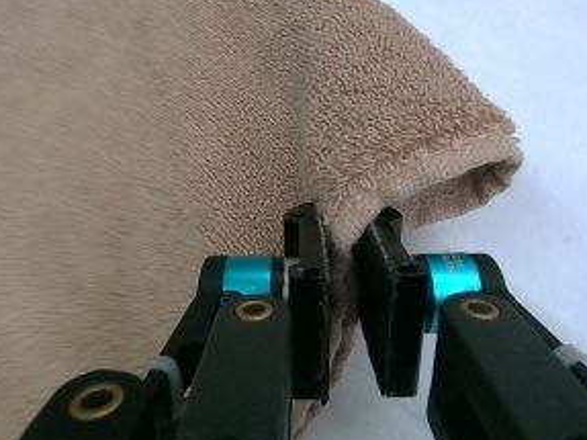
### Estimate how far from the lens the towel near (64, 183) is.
17 centimetres

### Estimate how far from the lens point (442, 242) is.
13 centimetres

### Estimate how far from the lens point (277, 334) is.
6 centimetres

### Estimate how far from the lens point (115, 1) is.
20 centimetres

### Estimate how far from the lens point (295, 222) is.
9 centimetres

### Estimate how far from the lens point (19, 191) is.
17 centimetres

